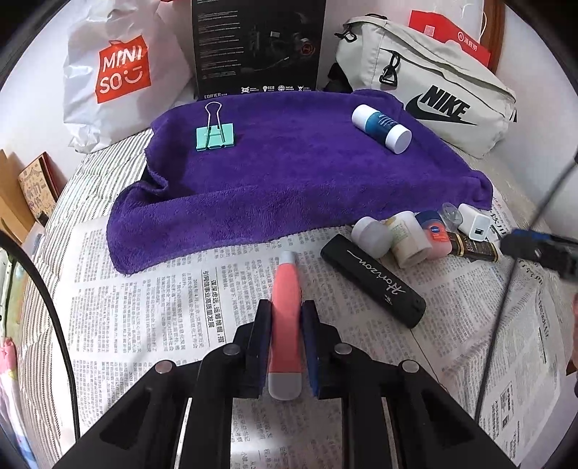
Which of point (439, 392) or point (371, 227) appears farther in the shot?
point (371, 227)

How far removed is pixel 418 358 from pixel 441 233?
0.096 metres

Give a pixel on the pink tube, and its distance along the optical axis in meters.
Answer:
[286, 306], 0.115 meters

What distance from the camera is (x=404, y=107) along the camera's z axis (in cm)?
27.2

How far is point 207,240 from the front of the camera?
0.142m

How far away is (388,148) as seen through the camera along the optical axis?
0.226m

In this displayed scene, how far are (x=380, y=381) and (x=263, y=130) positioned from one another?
263mm

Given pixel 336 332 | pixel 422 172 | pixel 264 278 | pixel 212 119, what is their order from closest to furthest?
pixel 336 332, pixel 264 278, pixel 422 172, pixel 212 119

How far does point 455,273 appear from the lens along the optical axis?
0.145 meters

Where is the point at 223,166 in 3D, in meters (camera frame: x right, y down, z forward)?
(-0.059, -0.080, 0.194)

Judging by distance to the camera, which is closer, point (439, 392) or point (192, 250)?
point (439, 392)

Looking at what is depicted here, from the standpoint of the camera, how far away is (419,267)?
0.148 m

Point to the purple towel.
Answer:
(289, 180)

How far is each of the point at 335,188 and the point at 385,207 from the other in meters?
0.051

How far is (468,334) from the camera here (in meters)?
0.113

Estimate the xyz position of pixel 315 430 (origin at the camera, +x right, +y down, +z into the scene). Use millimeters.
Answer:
(15, 92, 85)

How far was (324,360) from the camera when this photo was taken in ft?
0.234

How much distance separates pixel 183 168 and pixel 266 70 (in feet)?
0.816

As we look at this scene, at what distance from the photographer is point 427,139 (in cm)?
22.4
